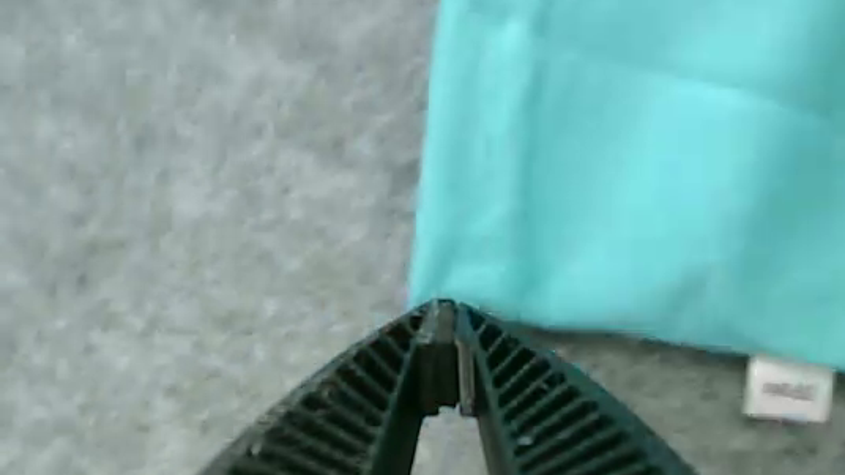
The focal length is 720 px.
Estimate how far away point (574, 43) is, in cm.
12.6
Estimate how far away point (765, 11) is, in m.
0.12
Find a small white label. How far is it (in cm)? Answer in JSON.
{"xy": [789, 388], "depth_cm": 12.8}
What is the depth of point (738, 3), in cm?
12.5
